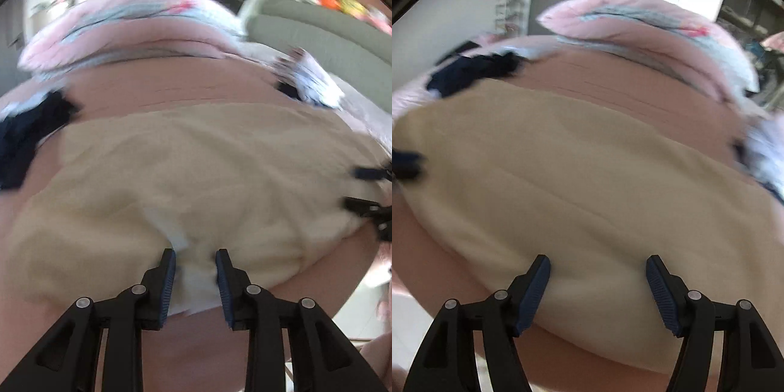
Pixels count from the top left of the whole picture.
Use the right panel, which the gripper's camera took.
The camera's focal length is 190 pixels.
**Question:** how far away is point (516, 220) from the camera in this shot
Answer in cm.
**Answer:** approx. 13.6 cm

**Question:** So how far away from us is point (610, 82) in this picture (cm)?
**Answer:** approx. 35.2 cm

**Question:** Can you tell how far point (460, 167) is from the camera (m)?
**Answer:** approx. 0.163 m

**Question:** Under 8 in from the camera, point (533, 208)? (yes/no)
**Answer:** yes

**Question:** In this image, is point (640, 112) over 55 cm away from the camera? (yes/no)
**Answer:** no

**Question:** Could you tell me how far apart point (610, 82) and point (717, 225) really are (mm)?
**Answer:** approx. 351 mm

